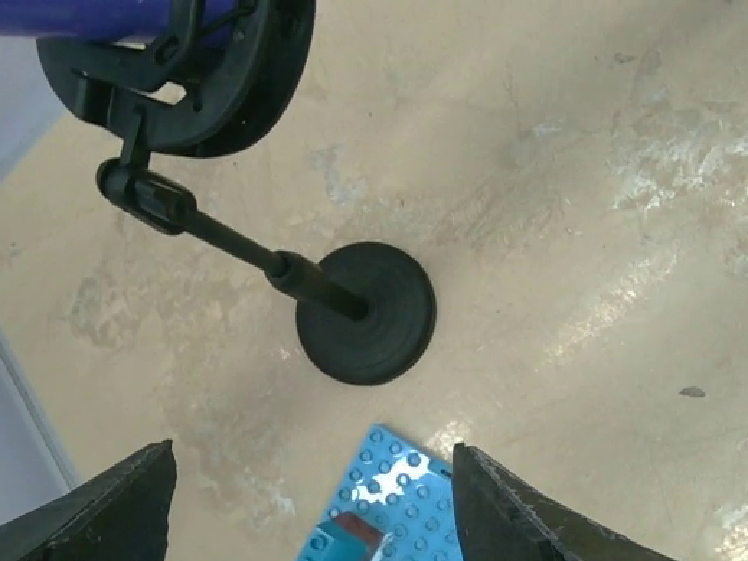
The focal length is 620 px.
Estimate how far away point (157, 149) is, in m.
0.214
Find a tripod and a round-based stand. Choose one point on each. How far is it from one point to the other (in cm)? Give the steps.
Tripod: pixel (363, 294), depth ≈ 46.6 cm
Round-based stand: pixel (368, 349), depth ≈ 46.1 cm
Difference across the image ≈ 4.1 cm
Depth difference = 46.6 − 46.1 = 0.5 cm
Total distance = √(difference across the image² + depth difference²) = √(4.1² + 0.5²) = 4.1 cm
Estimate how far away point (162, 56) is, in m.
0.195
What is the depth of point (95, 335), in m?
0.573
